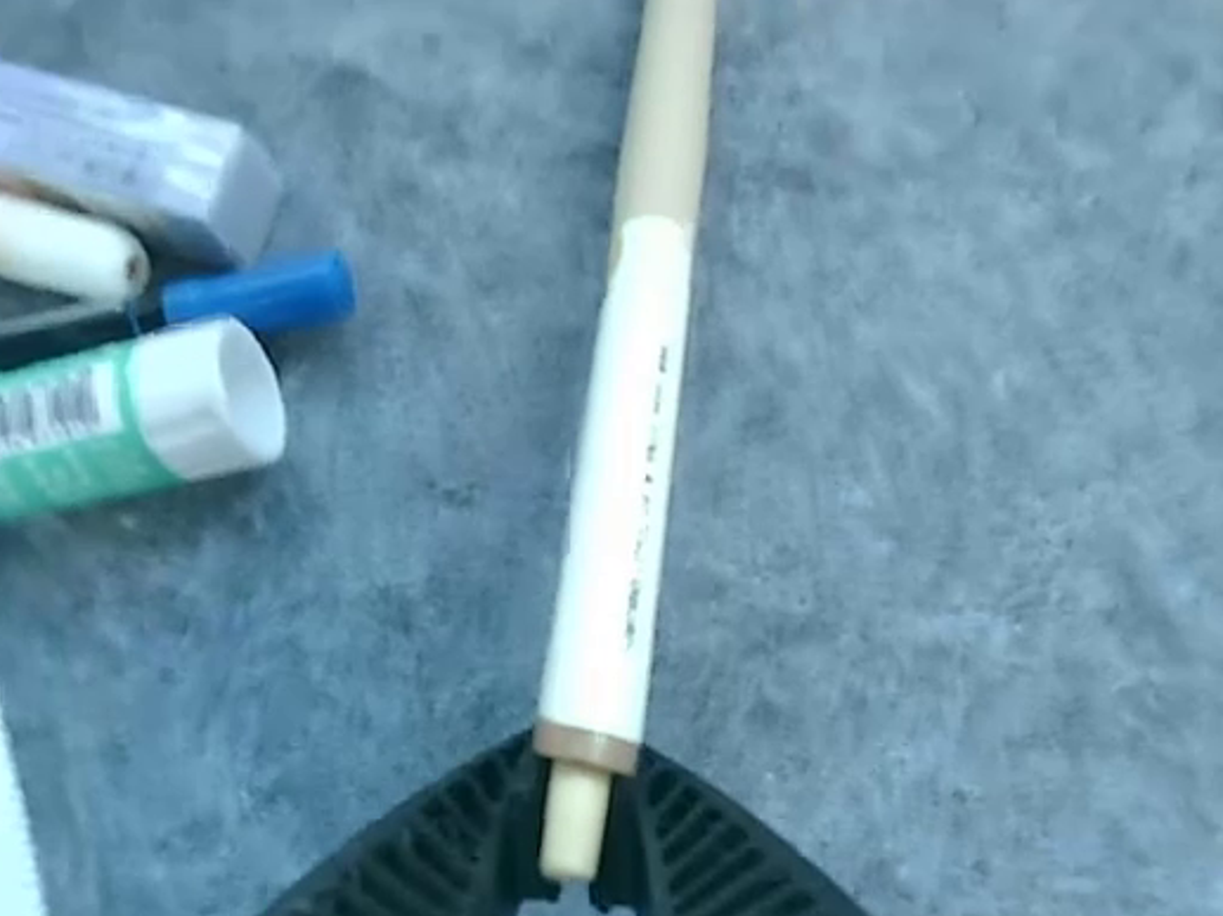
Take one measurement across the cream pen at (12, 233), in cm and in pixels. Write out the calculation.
True size ≈ 1.2 cm
Opposite edges: (0, 276), (23, 196)
Size in the image = √((23 − 0)² + (276 − 196)²) = 83 px
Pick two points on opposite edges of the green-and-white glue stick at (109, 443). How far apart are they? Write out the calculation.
True size ≈ 2.0 cm
Opposite edges: (86, 351), (123, 496)
Size in the image = √((123 − 86)² + (496 − 351)²) = 150 px
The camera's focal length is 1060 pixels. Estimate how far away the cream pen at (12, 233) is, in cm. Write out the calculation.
Depth = focal length × true size ÷ size in the image = 1060 × 1.2 ÷ 83 = 15.3 cm
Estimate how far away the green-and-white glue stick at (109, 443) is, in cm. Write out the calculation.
Depth = focal length × true size ÷ size in the image = 1060 × 2.0 ÷ 150 = 14.1 cm
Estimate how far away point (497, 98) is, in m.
0.161
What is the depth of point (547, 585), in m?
0.150
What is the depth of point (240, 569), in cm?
15.5
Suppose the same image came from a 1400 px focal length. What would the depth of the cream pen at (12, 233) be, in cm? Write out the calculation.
Depth = focal length × true size ÷ size in the image = 1400 × 1.2 ÷ 83 = 20.2 cm
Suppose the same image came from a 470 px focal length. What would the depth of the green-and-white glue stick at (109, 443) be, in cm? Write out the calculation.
Depth = focal length × true size ÷ size in the image = 470 × 2.0 ÷ 150 = 6.3 cm
